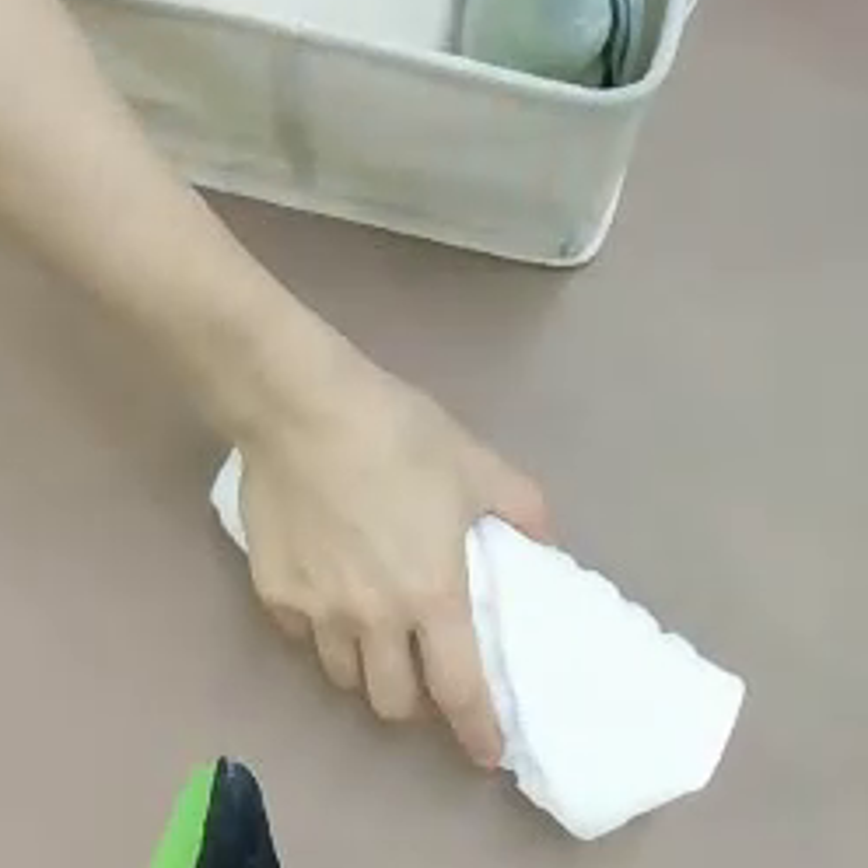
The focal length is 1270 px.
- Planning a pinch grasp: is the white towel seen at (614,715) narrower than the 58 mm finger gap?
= no
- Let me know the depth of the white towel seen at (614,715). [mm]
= 453
